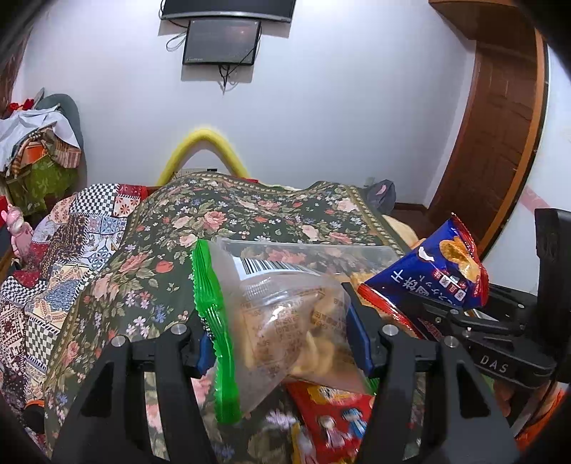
(1) What's the depth of the floral bedspread @ (x=221, y=213) in this frame (cm)?
Solution: 40.5 cm
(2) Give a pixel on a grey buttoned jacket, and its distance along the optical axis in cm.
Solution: grey buttoned jacket not found
